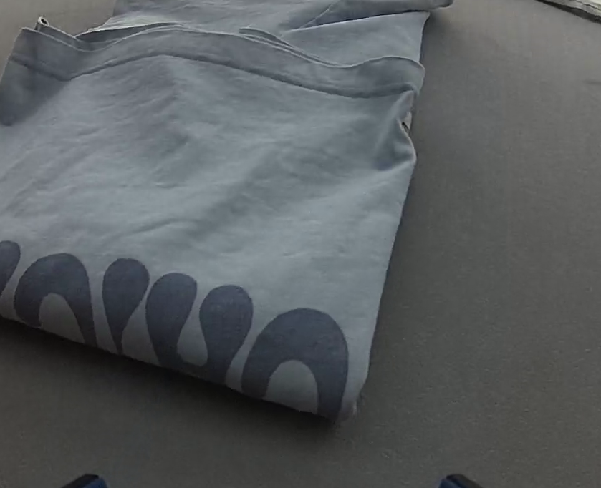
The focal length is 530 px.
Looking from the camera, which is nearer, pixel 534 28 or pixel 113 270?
pixel 113 270

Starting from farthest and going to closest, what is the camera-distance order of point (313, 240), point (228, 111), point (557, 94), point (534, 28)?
point (534, 28), point (557, 94), point (228, 111), point (313, 240)

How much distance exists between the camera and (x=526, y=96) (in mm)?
352

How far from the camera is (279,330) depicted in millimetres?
173

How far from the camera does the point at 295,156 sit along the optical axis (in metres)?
0.249

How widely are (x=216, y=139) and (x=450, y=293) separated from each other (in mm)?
130

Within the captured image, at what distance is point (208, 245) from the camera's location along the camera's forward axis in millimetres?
198

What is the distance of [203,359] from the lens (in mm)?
171

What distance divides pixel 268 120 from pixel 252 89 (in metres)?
0.028

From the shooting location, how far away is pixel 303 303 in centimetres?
18.0

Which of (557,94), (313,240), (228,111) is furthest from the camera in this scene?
(557,94)

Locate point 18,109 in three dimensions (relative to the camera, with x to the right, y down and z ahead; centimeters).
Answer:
(-17.2, -9.2, 29.5)

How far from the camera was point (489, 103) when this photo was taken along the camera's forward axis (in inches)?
13.32

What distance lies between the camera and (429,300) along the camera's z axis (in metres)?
0.221

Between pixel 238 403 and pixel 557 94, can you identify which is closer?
pixel 238 403

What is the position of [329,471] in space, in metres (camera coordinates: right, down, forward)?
(0.010, 0.076, 0.169)

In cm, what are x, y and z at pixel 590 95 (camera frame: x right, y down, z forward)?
(22.6, -12.7, 36.8)

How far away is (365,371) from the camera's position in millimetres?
169

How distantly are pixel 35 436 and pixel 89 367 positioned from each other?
0.035m

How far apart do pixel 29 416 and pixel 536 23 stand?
0.529 m

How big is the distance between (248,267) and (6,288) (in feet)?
0.312

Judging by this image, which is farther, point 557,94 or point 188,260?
point 557,94

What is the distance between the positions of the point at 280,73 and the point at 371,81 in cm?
5.1
